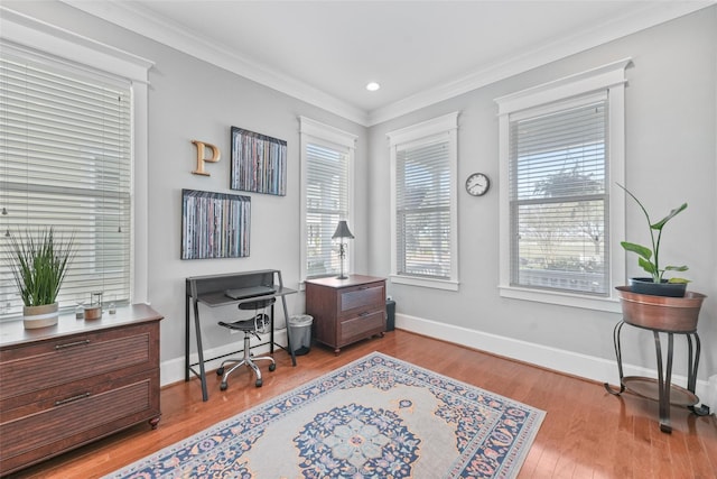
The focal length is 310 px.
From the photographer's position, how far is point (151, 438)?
6.19ft

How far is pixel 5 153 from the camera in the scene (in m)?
1.92

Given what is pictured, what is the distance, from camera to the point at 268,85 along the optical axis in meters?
3.23

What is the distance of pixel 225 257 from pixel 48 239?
1.18 m

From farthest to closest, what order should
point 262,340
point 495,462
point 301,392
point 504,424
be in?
point 262,340 → point 301,392 → point 504,424 → point 495,462

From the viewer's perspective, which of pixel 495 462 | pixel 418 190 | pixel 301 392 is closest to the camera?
pixel 495 462

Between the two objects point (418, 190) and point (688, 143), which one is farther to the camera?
point (418, 190)

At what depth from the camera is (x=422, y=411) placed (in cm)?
216

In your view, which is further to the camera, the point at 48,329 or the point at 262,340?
the point at 262,340

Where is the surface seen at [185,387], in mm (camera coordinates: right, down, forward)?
(-1397, 1193, 2514)

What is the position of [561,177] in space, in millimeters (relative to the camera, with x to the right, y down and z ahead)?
(1822, -552, 2791)

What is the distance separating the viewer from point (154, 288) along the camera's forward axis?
2498 mm

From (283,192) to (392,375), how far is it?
2.11 meters

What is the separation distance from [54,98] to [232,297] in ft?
5.92

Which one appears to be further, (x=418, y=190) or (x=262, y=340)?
(x=418, y=190)

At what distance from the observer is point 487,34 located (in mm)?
2652

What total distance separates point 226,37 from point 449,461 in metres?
3.53

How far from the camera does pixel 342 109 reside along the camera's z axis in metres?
3.97

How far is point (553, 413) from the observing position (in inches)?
84.5

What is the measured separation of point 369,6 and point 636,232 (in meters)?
2.70

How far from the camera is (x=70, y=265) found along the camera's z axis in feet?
7.06

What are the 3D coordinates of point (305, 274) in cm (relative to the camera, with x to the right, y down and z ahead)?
(-61, 40, 357)

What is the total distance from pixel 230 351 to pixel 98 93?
7.69 feet
